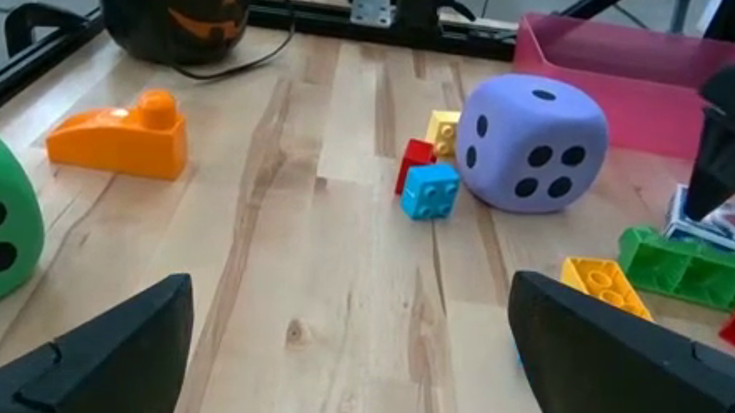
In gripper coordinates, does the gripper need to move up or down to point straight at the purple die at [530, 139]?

Down

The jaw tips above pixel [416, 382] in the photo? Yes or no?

Yes

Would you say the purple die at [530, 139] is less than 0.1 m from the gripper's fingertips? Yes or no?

No

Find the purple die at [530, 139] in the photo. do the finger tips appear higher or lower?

Lower

